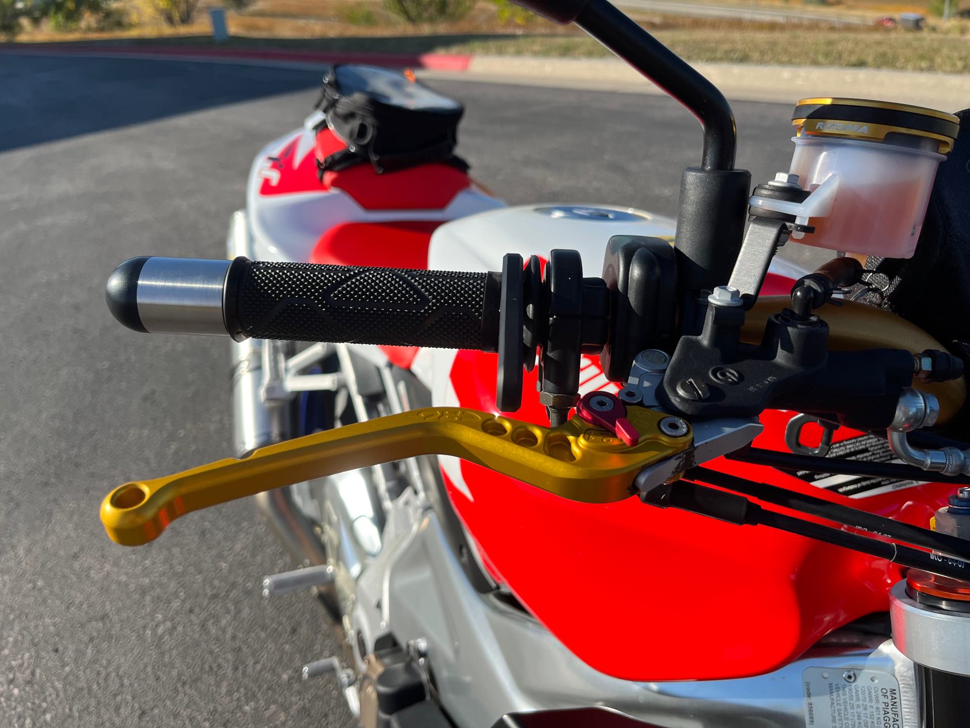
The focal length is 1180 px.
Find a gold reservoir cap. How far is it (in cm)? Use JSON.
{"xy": [873, 121], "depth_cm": 39.0}
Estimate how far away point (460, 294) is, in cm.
42.2
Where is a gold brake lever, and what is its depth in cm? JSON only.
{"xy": [406, 436], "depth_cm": 38.7}
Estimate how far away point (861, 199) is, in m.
0.402
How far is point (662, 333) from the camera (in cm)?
40.6
